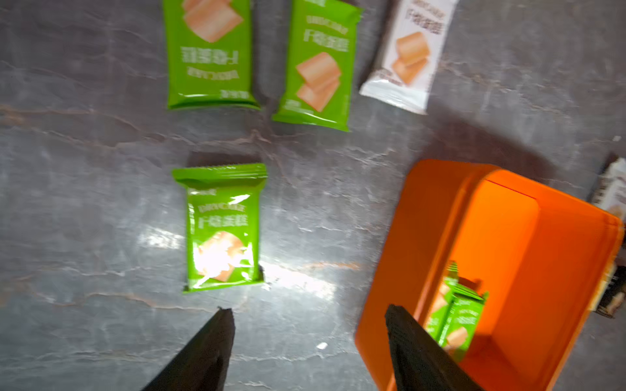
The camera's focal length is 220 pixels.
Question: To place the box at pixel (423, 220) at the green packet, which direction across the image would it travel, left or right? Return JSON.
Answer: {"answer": "left"}

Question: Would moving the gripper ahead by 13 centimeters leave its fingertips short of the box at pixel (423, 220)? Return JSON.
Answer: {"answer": false}

